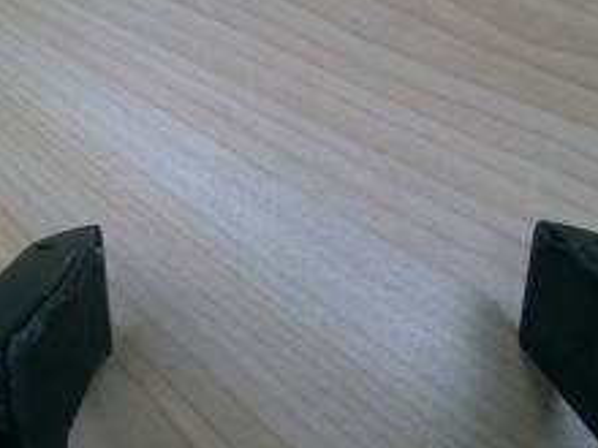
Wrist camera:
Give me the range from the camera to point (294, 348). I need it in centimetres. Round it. 11 cm
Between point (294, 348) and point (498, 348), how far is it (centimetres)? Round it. 4 cm
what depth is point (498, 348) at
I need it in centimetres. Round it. 11 cm
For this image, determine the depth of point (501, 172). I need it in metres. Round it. 0.12 m
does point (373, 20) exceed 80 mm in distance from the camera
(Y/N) Y
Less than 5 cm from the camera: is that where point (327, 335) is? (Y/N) N
